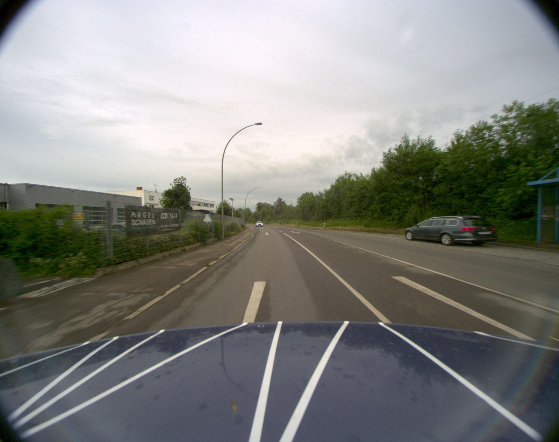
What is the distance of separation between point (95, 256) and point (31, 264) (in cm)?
219

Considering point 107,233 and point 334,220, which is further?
point 334,220

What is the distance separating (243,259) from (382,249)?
719 cm

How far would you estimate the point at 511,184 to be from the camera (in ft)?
38.6

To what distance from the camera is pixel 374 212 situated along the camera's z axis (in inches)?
979

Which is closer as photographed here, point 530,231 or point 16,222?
point 16,222

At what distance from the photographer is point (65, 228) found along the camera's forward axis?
5670mm

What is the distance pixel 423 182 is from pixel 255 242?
15.7 metres

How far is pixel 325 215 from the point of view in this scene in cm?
3895

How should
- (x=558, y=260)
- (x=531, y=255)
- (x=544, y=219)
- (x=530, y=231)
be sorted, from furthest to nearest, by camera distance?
1. (x=530, y=231)
2. (x=544, y=219)
3. (x=531, y=255)
4. (x=558, y=260)

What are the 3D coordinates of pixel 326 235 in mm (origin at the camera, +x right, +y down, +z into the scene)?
(4834, 1270, 20597)

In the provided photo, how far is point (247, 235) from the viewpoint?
2251 centimetres

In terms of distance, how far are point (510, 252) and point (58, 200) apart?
1677 inches

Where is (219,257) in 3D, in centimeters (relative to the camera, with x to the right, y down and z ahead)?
(-285, 161, 916)

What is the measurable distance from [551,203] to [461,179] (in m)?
6.77

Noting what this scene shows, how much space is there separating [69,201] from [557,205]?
44967 mm

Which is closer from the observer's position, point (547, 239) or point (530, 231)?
point (547, 239)

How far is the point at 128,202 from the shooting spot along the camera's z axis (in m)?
34.8

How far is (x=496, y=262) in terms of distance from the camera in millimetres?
6655

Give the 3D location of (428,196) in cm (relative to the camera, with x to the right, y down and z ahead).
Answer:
(1466, -265, 1943)

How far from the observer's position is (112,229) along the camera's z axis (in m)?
5.78

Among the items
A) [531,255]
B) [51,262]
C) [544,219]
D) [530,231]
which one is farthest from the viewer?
[530,231]

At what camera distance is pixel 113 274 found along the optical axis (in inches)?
224
